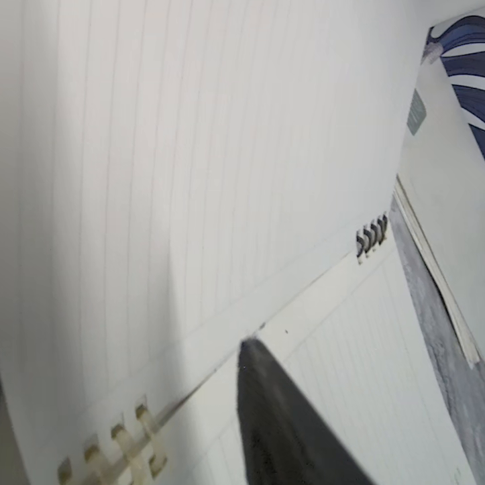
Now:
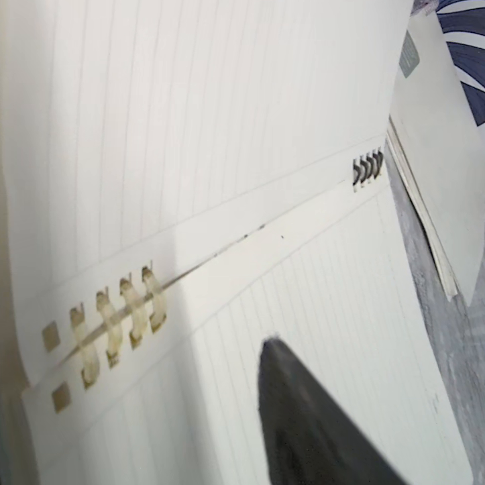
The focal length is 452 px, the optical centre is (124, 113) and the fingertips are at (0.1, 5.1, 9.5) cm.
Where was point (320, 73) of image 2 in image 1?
[323, 163]
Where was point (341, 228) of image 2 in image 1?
[348, 307]
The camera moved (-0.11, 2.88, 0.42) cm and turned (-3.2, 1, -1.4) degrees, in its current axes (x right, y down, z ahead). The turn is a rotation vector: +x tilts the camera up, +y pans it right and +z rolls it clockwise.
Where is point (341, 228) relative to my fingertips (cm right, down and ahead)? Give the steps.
Match in image 1: (348, 307)
Lens distortion: small
Corrected for the turn = (348, 307) rotated by (3.2, -1, 1.4) degrees = (329, 281)
Parallax in y = 281 - 228 = 53 px
Pixels from centre = 281 - 113 = 168 px
Depth = (focal length * move down - pixels from centre * move ahead) / parallax = (452 * 2.88 - 168 * 0.42) / 53 = (1301.76 - 70.56) / 53 = 1231.2 / 53 = 23.2 cm
Right of the camera ≈ 11.1 cm
Down from the camera ≈ 5.5 cm
From the fingertips = (right, down, depth) - fingertips = (11.1, 5.5, 23.2) - (0.1, 5.1, 9.5) = (11.0, 0.4, 13.7) cm
If I closed now, would that point be between the fingertips? no
